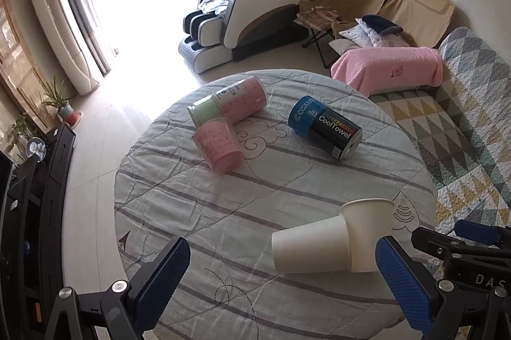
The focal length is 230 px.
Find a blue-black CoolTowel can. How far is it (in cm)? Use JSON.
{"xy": [313, 120], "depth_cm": 34.1}
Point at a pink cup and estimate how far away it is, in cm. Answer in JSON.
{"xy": [215, 139], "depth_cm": 32.2}
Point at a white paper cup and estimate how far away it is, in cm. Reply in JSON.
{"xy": [317, 246], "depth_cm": 23.6}
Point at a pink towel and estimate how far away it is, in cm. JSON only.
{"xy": [368, 70], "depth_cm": 80.0}
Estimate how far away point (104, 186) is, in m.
1.146
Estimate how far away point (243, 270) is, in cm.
27.9
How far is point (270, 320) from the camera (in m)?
0.244
